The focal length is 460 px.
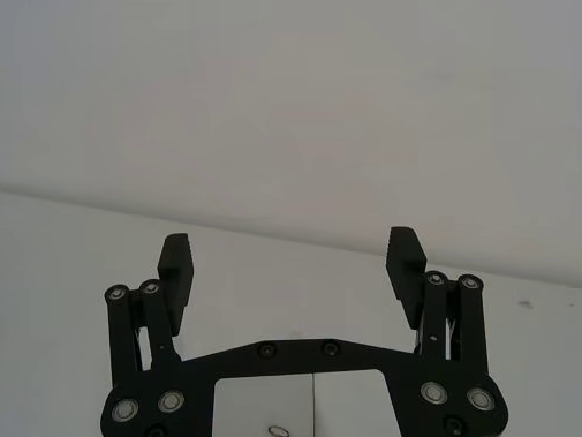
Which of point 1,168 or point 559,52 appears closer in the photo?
point 559,52

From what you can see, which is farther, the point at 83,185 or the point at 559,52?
the point at 83,185

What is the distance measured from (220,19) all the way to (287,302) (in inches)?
10.24

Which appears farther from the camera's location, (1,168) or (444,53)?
(1,168)

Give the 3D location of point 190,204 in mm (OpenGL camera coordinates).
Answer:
(-113, 16, -505)

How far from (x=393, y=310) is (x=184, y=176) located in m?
0.253

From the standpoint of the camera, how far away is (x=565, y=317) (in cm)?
40.0

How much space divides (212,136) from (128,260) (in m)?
0.149

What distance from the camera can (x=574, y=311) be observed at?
407 mm

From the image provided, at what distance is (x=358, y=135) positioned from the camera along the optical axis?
434mm

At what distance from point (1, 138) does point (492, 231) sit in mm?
554

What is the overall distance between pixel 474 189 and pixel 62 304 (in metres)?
0.394

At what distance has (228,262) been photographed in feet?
1.487

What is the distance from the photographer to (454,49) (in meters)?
0.381

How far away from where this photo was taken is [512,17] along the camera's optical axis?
36.5 centimetres

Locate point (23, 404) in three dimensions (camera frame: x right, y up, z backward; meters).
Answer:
(-0.188, -0.130, -0.314)

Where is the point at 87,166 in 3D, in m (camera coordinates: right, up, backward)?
(-0.235, 0.060, -0.508)

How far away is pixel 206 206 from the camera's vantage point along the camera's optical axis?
1.646ft

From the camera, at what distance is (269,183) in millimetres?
472

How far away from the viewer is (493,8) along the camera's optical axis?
36.4 centimetres
